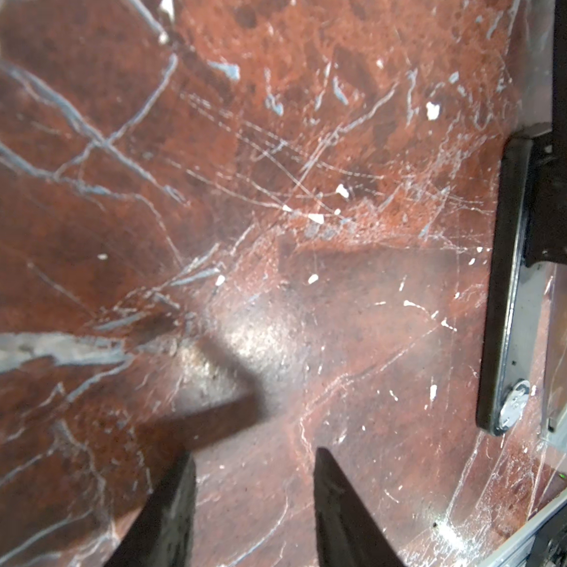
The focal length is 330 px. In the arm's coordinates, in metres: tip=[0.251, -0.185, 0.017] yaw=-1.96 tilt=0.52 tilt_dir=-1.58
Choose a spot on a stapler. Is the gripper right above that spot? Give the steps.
Stapler: at (505, 303)
Spot straight below the gripper: (233, 445)
Offset right in the picture: about 0.134 m
Offset up in the picture: about 0.025 m
Picture right, in the arm's axes = (cos(yaw), sin(yaw)) = (cos(-1.96), sin(-1.96)) = (-0.379, -0.925)
Picture up, in the arm's axes = (-sin(yaw), cos(yaw)) = (0.925, -0.379)
Move = offset right * picture right + offset up * picture up = 0.134 * (-0.379, -0.925) + 0.025 * (0.925, -0.379) = (-0.028, -0.133) m
Target = tip + move = (0.251, -0.185) + (-0.028, -0.133) = (0.223, -0.318) m
Length of the move = sqrt((-0.028)^2 + (-0.133)^2) = 0.136 m
Lined up (within 0.02 m)? 0.136 >= 0.02, so no
